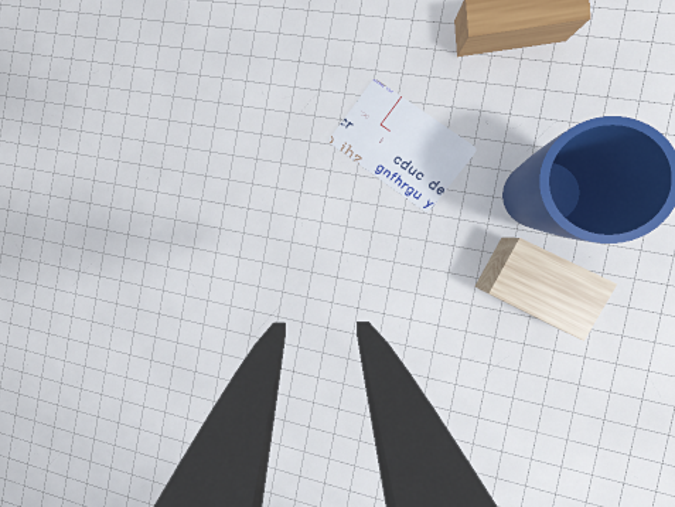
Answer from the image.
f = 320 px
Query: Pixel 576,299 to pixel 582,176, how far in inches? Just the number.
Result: 2.9
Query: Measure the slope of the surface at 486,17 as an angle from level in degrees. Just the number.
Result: 0
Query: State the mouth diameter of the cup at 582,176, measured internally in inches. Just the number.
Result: 2.0
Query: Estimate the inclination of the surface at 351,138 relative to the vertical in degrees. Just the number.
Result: 90
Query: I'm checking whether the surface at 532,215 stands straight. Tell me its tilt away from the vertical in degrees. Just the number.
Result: 8
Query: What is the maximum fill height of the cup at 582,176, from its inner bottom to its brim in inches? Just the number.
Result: 2.0
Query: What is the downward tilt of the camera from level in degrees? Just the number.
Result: 85
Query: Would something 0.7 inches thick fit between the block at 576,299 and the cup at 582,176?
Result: No
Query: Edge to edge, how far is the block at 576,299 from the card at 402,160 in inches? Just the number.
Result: 1.9
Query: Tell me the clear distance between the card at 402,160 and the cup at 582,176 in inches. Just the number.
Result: 1.0
